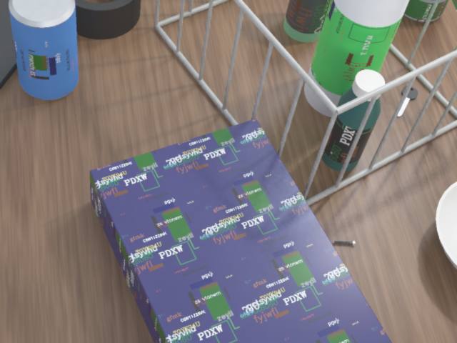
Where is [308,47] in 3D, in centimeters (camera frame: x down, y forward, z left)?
(-15.3, 98.4, -9.9)

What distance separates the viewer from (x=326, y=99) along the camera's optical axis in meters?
0.716

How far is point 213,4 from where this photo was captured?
998mm

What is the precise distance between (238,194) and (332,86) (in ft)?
0.623

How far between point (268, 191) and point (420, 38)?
0.301 meters

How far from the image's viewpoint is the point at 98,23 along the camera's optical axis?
0.927 meters

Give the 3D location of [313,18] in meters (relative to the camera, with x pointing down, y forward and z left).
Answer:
(-0.184, 0.954, -0.102)

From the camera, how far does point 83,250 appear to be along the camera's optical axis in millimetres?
789

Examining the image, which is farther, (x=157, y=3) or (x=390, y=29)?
(x=157, y=3)

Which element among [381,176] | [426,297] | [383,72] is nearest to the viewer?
[426,297]

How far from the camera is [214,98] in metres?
0.911

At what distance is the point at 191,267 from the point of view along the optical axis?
0.729 meters

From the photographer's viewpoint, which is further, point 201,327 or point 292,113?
point 292,113

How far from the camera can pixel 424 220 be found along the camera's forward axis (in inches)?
33.86

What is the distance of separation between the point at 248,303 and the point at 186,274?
6.2 centimetres

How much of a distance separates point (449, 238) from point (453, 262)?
57 mm

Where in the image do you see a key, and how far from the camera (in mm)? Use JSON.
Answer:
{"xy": [410, 97], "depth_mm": 954}

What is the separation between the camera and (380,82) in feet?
2.596
